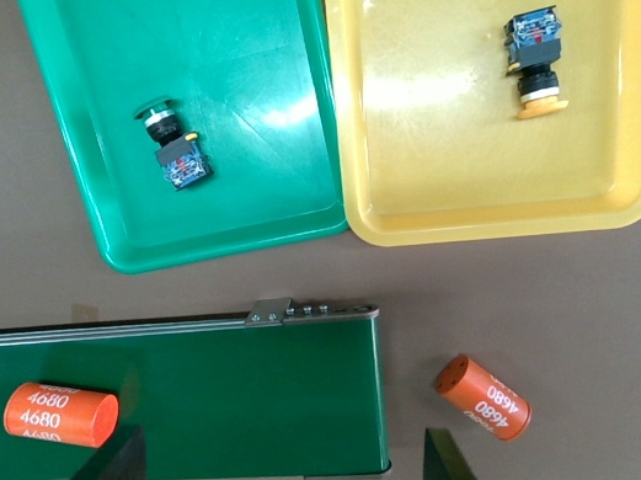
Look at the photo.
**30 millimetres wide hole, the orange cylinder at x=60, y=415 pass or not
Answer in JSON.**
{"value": false}

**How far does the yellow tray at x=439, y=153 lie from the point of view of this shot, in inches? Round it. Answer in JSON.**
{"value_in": 17}

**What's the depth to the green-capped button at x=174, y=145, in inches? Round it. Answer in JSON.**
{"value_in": 16}

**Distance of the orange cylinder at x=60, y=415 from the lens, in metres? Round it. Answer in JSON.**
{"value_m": 0.42}

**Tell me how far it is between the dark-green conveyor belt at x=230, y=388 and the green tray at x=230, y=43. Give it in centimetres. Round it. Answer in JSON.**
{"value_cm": 31}

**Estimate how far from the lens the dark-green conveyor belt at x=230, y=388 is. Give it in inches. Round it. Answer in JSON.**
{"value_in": 17}

